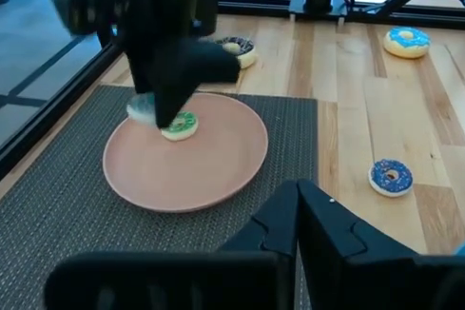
The small blue-iced sprinkled donut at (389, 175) narrower than 4 inches? Reply YES or NO.
Answer:
YES
State which way the small blue-iced sprinkled donut must move sideways for it to be horizontally centred in the photo.
Answer:
Left
